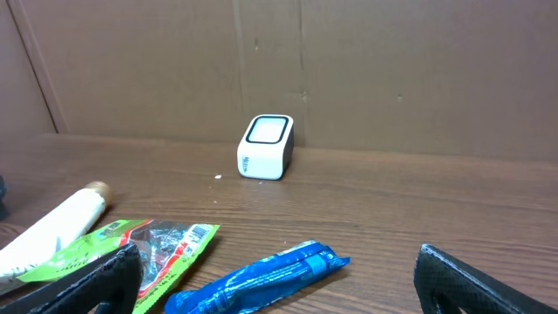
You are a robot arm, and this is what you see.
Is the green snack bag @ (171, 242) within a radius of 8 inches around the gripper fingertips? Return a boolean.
False
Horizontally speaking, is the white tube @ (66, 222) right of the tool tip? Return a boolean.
False
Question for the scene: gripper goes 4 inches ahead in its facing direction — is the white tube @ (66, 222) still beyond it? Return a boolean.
True
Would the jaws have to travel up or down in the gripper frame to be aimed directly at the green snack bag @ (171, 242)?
Down
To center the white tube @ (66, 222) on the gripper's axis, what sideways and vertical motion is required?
11.6 inches to the left, 6.9 inches down
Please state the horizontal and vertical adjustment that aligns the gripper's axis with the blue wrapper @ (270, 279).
0.2 inches to the left, 6.0 inches down
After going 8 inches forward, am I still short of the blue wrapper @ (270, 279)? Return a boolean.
False
